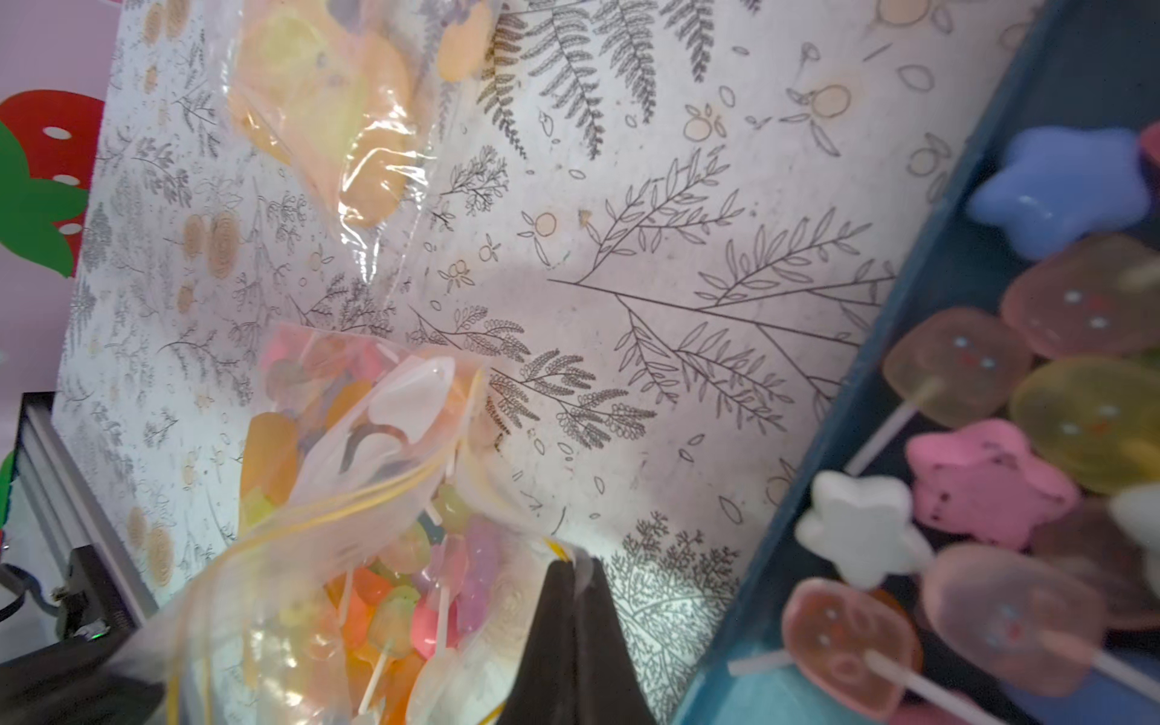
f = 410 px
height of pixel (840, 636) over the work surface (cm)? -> 2.0 cm
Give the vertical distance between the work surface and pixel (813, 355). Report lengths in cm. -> 0.0 cm
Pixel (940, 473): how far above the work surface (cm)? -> 1.9 cm
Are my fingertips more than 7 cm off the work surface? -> no
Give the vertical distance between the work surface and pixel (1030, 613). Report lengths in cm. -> 2.2 cm
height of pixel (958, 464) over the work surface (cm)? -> 1.9 cm
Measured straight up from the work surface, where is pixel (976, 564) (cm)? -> 2.1 cm
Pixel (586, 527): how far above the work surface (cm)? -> 0.0 cm
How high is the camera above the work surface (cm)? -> 12.3 cm
